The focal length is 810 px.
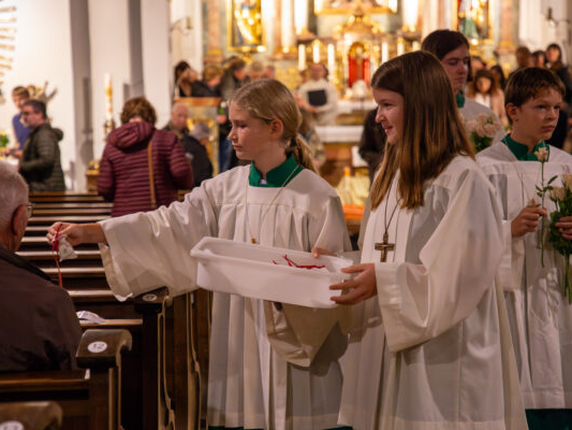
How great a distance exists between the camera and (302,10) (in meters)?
17.9

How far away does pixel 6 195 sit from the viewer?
2.37 m

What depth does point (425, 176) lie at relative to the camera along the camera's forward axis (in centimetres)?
247

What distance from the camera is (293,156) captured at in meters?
2.98

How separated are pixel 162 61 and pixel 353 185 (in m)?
3.73

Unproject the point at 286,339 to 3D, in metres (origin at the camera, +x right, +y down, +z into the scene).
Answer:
(0.00, 0.42, 2.72)

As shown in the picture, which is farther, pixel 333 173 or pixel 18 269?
pixel 333 173

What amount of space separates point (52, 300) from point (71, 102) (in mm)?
10591

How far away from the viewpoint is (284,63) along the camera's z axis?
58.7 feet

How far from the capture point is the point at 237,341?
288 centimetres

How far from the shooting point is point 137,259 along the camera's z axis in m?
2.93

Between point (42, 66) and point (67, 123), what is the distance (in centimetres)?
92

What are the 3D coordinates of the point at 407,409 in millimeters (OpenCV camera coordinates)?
(365, 582, 2422)

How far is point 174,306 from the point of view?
3.47 metres

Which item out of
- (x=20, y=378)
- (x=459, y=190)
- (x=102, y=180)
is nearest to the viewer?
(x=20, y=378)

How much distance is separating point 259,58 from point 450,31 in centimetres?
1461

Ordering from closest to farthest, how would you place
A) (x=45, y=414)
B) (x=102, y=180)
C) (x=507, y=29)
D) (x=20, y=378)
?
(x=45, y=414) → (x=20, y=378) → (x=102, y=180) → (x=507, y=29)

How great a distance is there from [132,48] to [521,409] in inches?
457

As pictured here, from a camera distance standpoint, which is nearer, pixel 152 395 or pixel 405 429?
pixel 405 429

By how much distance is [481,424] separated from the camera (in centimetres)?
239

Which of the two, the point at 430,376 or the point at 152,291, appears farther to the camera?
the point at 152,291

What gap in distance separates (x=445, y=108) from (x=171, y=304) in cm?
144

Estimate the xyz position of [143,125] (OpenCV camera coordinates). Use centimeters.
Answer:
(-98, -61, 553)
